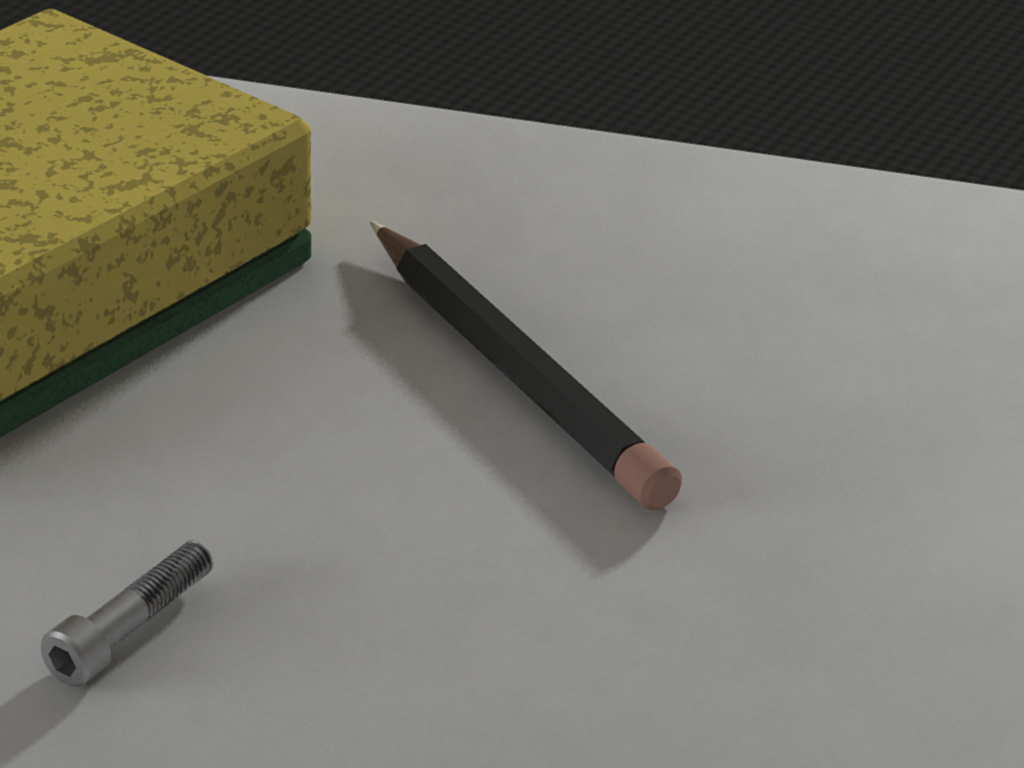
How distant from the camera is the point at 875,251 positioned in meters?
0.570

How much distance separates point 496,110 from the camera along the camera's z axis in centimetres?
250.4

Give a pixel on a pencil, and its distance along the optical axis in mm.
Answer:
(535, 372), 520 mm

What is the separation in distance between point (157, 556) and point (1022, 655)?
133 mm

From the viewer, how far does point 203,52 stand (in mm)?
2572

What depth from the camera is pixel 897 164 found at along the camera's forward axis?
2450 millimetres

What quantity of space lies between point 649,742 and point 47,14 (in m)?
0.201

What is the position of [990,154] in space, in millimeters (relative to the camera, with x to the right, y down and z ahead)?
(376, -181, 2468)

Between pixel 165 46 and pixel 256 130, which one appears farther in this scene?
pixel 165 46

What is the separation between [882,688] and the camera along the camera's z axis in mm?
464

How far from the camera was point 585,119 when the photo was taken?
2.496 metres

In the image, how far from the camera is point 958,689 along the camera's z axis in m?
0.465

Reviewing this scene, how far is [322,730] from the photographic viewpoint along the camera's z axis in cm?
45.3

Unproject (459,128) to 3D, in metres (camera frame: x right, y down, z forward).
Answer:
(-0.010, -0.049, 0.604)

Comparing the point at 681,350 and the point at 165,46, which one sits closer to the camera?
the point at 681,350

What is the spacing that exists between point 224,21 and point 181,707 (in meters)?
2.200

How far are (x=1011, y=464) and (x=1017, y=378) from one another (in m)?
0.026

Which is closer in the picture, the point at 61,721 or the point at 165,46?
the point at 61,721
